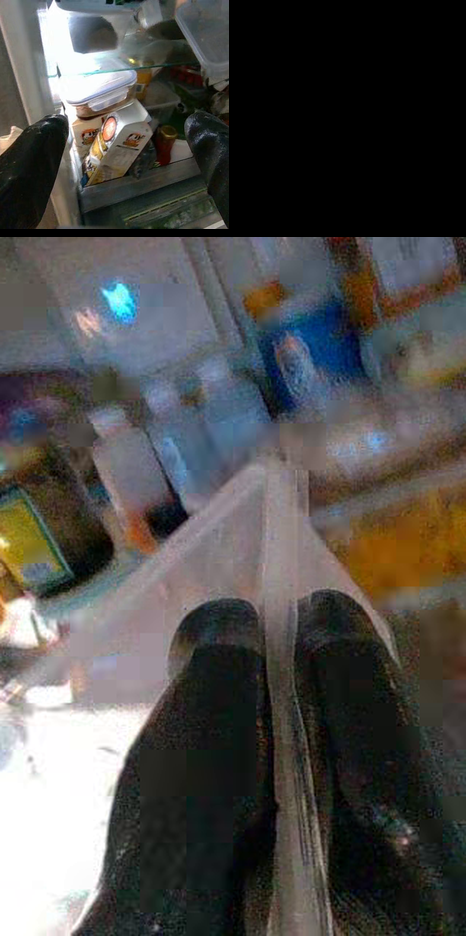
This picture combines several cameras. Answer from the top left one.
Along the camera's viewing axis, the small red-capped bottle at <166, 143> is 0.42 meters out.
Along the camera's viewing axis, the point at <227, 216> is 0.07 meters out.
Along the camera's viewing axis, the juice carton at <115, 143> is 0.35 meters out.
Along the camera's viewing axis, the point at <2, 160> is 0.06 meters out.
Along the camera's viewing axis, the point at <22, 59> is 0.09 meters out.
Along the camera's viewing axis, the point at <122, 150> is 0.36 meters out.
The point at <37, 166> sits 0.07 meters from the camera.
